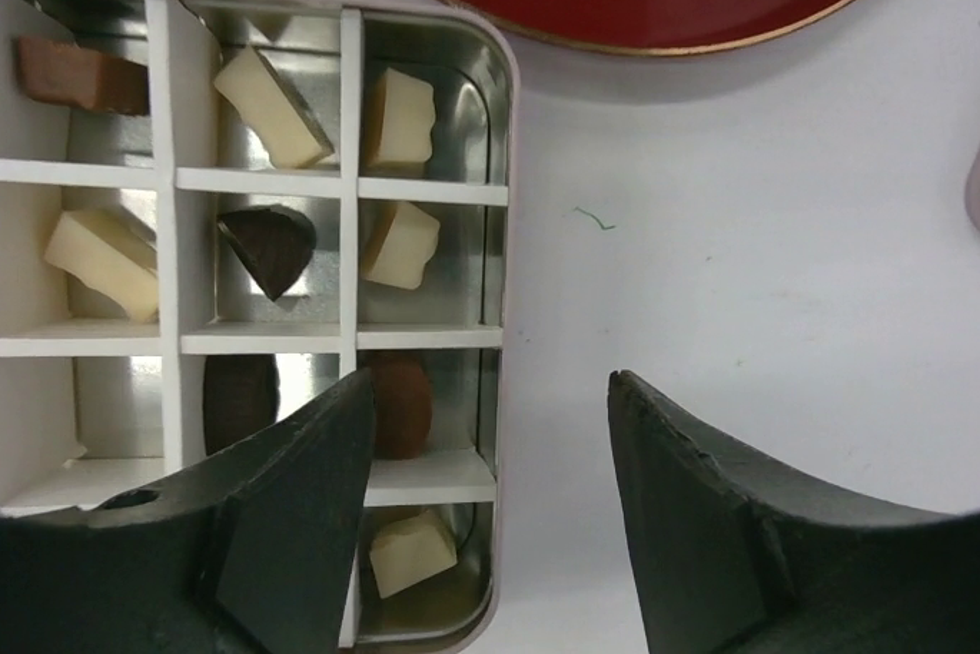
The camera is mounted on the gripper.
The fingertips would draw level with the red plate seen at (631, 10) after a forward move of 14.0 cm.
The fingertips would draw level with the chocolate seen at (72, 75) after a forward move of 6.8 cm.
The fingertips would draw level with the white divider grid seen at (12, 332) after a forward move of 1.6 cm.
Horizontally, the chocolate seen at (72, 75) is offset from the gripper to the left.
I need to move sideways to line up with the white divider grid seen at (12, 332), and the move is 12.5 cm left.
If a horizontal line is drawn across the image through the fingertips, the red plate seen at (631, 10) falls above it.
